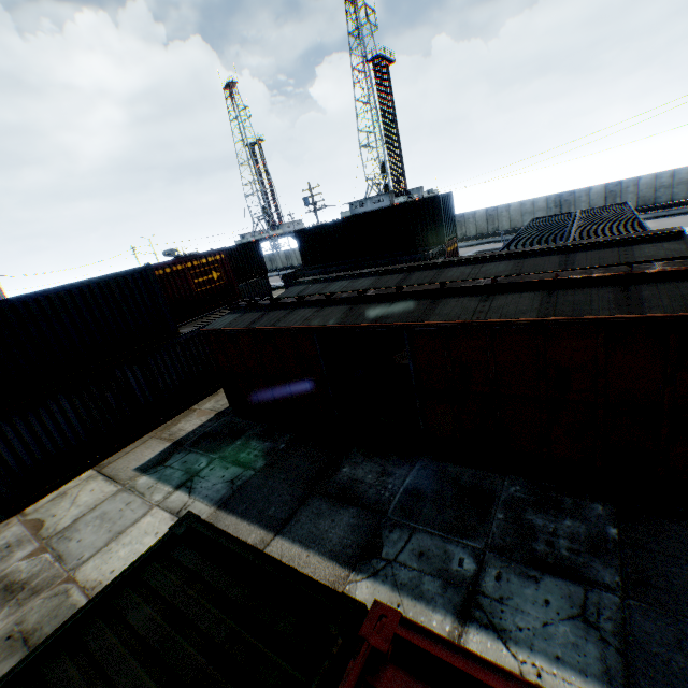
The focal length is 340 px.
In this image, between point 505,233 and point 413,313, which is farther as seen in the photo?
point 505,233

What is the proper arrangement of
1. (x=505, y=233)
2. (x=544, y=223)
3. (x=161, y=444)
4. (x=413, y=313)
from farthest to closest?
1. (x=505, y=233)
2. (x=544, y=223)
3. (x=161, y=444)
4. (x=413, y=313)

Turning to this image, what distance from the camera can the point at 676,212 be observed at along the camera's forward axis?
97.2 feet

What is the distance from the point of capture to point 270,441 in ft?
35.7

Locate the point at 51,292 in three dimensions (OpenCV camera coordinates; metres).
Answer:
(-9.26, -1.61, 10.88)

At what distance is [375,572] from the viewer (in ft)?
20.1

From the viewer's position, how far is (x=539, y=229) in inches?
763

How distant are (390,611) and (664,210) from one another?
43.8 metres

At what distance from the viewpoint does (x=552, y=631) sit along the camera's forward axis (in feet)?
15.7

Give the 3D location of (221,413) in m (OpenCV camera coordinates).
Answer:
(-4.80, 2.73, 13.53)

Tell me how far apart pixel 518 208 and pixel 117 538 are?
4353cm

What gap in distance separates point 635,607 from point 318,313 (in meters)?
8.21

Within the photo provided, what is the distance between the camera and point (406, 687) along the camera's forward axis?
2.32m

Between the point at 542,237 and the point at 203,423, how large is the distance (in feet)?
58.2

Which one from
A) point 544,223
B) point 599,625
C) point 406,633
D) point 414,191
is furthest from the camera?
point 414,191

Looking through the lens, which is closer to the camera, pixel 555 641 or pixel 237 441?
pixel 555 641

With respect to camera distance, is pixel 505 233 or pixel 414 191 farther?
pixel 414 191

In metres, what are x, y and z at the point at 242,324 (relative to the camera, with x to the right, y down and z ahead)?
(-3.25, -0.64, 11.01)

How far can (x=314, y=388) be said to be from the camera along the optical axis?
10016 millimetres

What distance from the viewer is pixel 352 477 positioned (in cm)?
850

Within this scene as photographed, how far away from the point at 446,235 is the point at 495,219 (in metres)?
22.1

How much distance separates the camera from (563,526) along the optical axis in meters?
6.13

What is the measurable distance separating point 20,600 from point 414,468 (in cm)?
900
